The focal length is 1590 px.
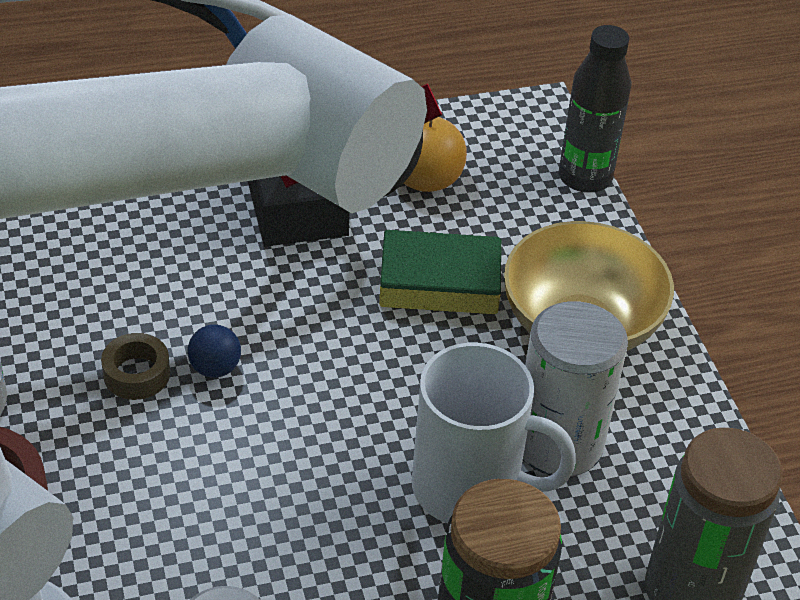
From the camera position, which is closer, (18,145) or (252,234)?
(18,145)

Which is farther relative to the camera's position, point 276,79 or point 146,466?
point 146,466

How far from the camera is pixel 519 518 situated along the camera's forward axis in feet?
3.221

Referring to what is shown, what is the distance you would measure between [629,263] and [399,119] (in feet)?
1.551

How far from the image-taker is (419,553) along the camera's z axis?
1.097 metres

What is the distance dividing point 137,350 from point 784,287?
1.653 m

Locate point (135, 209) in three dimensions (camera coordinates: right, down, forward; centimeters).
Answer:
(-21.8, -7.5, 131.6)

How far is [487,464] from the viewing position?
1064 millimetres

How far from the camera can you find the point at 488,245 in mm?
1267

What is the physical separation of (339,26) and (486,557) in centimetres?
220.2

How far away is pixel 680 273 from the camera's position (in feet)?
8.653

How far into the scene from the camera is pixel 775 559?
1.108 m

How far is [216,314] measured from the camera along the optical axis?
1240 millimetres

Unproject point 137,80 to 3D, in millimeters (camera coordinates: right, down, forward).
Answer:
(-125, -105, 762)

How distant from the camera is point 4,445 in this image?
1.114 m

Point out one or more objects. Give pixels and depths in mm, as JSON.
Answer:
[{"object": "sponge", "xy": [441, 272], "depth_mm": 1244}, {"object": "ball", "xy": [214, 351], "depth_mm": 1168}]

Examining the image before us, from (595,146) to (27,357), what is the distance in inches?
19.23

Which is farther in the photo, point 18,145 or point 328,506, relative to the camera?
point 328,506
